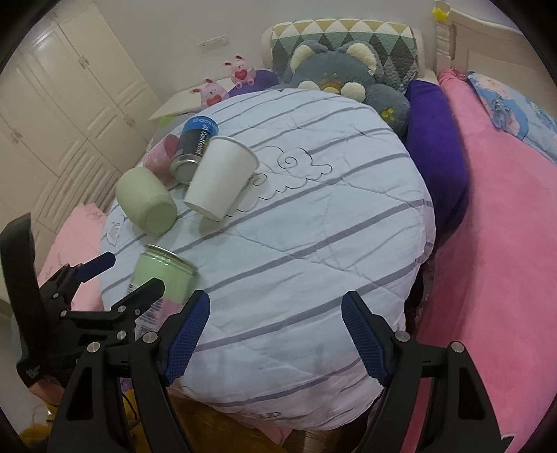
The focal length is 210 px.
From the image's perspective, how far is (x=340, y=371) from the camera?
0.535 feet

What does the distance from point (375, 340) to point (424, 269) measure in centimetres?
65.0

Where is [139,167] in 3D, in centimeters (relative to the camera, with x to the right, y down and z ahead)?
(-21.1, -11.1, 27.8)

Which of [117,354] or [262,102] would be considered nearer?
[117,354]

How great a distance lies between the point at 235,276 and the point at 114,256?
153 mm

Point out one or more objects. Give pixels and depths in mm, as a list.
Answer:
- roll (146, 200): 237 mm
- small pouch (160, 156): 288 mm
- stuffed bear (341, 76): 594 mm
- quilt (313, 244): 206 mm
- paper cup (222, 177): 225 mm
- can (193, 149): 265 mm

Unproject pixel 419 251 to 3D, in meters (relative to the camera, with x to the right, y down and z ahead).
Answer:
(0.148, 0.013, 0.184)

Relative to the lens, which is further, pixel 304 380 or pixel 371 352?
pixel 304 380

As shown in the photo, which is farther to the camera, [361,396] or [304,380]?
[361,396]

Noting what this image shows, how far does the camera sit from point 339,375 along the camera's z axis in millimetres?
164

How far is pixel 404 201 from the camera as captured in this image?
19.8 centimetres

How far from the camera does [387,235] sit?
18.7 cm

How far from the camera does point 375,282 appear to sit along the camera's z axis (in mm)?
173

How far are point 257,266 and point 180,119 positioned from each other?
124.7 centimetres

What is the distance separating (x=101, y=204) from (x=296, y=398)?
2020mm

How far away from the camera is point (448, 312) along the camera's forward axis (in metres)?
0.34

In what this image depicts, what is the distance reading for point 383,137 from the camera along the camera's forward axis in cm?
24.5

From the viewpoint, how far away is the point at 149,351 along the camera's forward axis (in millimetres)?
63
